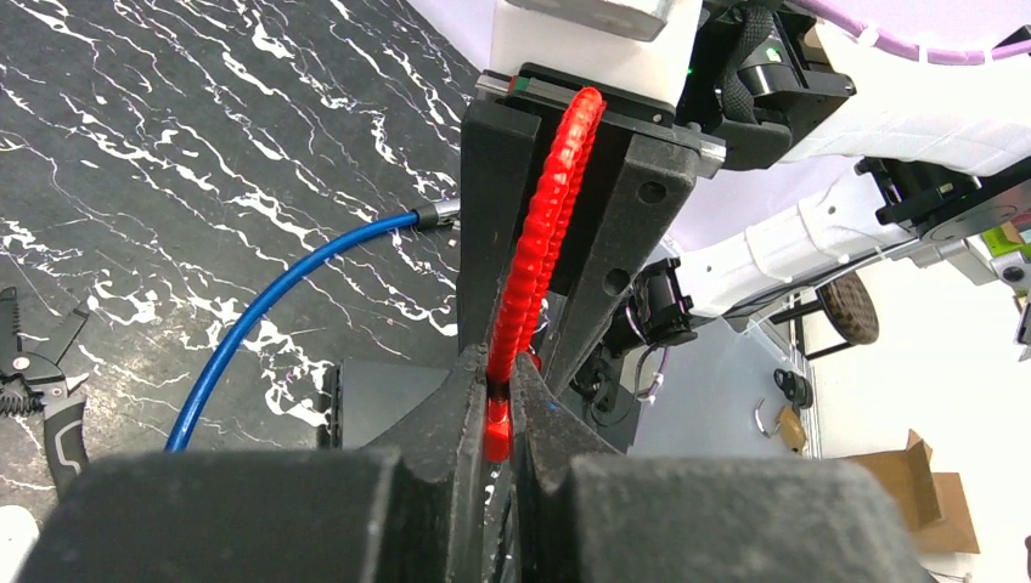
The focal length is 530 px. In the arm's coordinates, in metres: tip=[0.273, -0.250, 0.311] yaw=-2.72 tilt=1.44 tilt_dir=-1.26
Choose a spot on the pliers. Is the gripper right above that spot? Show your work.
Pliers: pixel (31, 367)
Going straight down, the gripper lands at: (228, 496)
Offset right in the picture ≈ -0.126 m
Offset up in the picture ≈ 0.058 m
Picture right, in the arm's axes = (cos(yaw), sin(yaw)) = (cos(-2.72), sin(-2.72)) = (-0.912, -0.409)
Picture up, in the arm's axes = (-sin(yaw), cos(yaw)) = (0.409, -0.912)
Move = offset right × picture right + offset up × picture up = -0.126 × (-0.912, -0.409) + 0.058 × (0.409, -0.912) = (0.139, -0.001) m
Goal = tip + move = (0.273, -0.250) + (0.139, -0.001) = (0.412, -0.251) m
Distance to move = √(0.139² + (-0.001)²) = 0.139 m
Lined up (within 0.02 m)? 0.139 ≥ 0.02, so no
